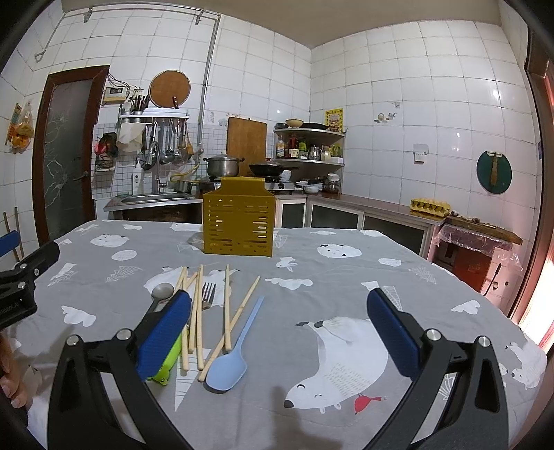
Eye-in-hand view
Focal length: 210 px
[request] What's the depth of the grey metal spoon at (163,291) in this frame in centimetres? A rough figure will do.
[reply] About 27 cm from the camera.
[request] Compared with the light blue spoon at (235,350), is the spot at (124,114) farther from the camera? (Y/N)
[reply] Y.
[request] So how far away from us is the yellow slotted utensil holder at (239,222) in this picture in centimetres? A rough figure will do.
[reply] That's 44 cm.
